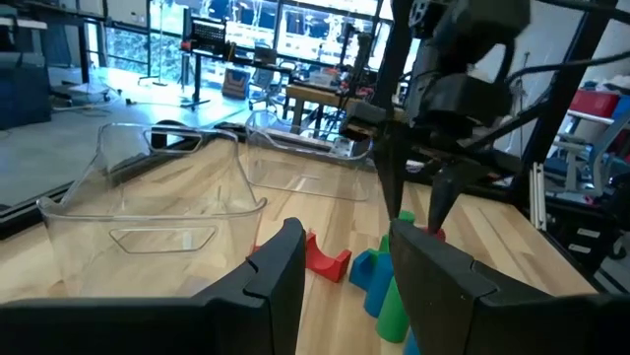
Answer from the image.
Prompt: The blue cylinder at (384, 270), relative to the gripper: left side or right side?
Response: right

Prompt: Sideways adjustment for the green cylinder at (392, 324)? Measure in centimetres. Number only. Use signs: + is right.
Response: +5.5

Prompt: If we only count the gripper's forward direction, how far is the blue cylinder at (384, 270) from the fingertips? Measure in centimetres. Number only.
Response: 16.2

Prompt: How far ahead of the fingertips is the green cylinder at (392, 324), measured along the gripper's pointing direction? Measure in centimetres. Number only.
Response: 12.4

